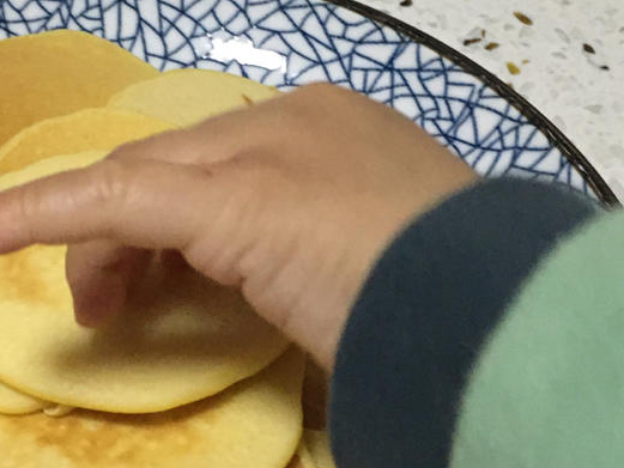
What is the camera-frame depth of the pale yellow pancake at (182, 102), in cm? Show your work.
Edge pixels: (110, 105), (275, 90)
Actual span across the view ≈ 4.4 cm
Span in pixels = √((275 − 110)² + (105 − 90)²) = 166 px
Focal length ≈ 1520 px
Distance = focal length × actual span / span in pixels = 1520 × 4.4 / 166 = 40.3 cm
